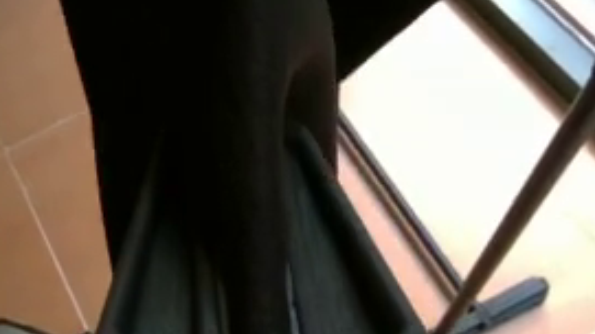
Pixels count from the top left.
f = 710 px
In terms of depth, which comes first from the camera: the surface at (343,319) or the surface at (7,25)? surface at (343,319)
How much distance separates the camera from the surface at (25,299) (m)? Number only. 1.17
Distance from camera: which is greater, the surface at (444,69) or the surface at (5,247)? surface at (444,69)
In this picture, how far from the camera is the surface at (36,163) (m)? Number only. 1.29
